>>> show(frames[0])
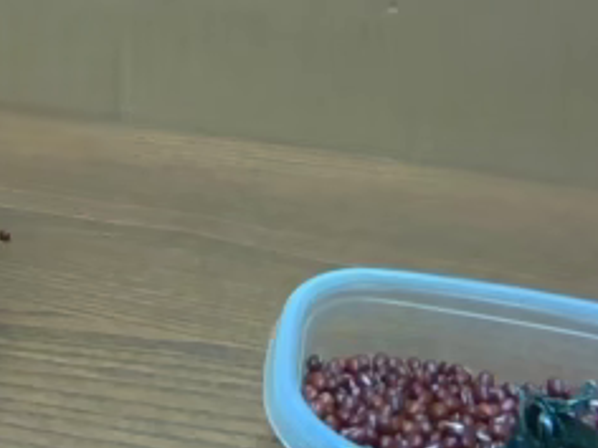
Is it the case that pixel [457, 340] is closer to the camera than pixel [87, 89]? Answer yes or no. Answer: yes
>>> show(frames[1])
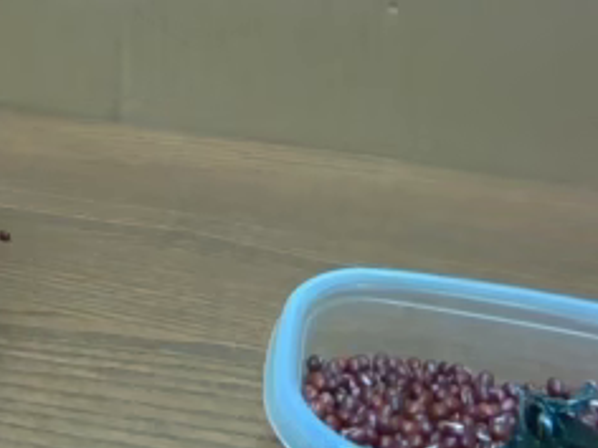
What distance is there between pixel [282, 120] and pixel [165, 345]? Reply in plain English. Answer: Straight line: 10.3 inches.
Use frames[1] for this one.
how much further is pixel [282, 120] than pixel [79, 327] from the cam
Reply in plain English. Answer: Around 8.6 inches, I think.
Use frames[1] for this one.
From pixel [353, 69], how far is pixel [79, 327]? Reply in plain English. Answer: That's roughly 11.6 inches.
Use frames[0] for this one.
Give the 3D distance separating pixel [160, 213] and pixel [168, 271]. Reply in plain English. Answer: I'd say 2.5 inches.
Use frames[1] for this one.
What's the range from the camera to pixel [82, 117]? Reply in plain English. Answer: About 24.9 inches.
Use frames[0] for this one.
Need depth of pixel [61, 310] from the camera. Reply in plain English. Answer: 16.4 inches, roughly.
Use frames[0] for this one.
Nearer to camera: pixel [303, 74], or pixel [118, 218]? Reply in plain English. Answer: Pixel [118, 218] is closer.
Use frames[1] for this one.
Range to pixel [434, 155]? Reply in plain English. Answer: Looks like 24.8 inches.
